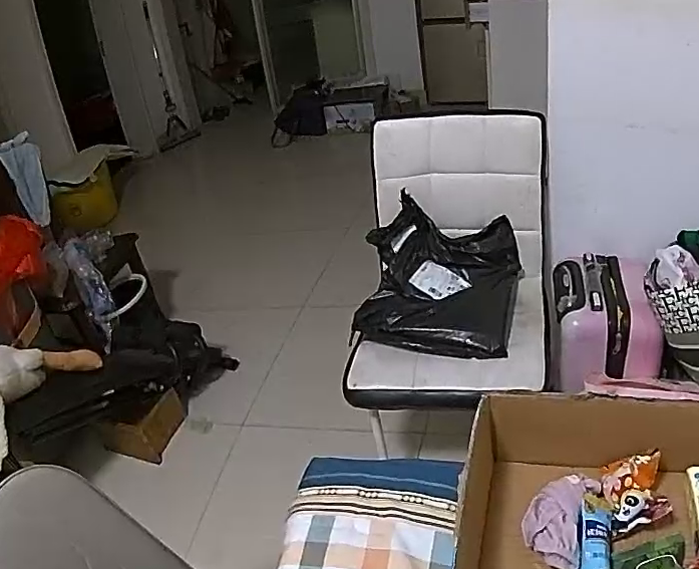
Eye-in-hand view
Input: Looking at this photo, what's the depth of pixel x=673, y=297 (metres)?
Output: Around 1.168 metres
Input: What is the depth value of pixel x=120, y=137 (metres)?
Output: Around 4.745 metres
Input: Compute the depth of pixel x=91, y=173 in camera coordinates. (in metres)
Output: Around 3.609 metres
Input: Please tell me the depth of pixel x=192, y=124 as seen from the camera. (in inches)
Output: Around 192.4 inches
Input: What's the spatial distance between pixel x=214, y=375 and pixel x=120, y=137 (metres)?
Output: Around 3.295 metres
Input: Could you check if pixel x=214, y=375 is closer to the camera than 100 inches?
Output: Yes
